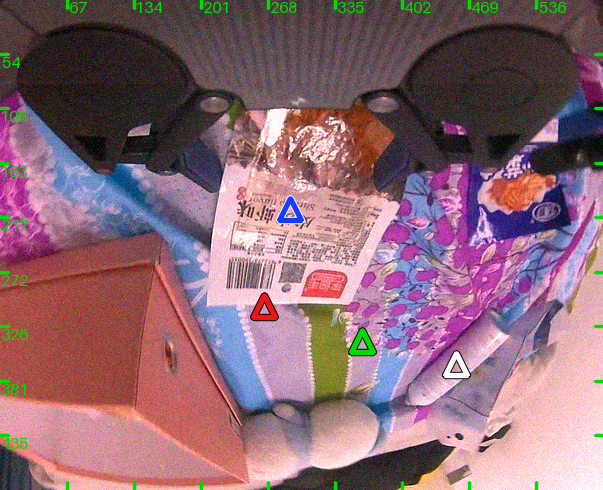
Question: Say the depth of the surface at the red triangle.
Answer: 23.3 cm

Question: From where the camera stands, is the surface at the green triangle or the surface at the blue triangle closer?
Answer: the surface at the blue triangle

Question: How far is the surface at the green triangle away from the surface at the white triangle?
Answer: 18.3 cm

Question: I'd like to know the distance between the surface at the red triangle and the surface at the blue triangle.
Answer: 9.7 cm

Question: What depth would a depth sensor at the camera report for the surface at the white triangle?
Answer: 36.2 cm

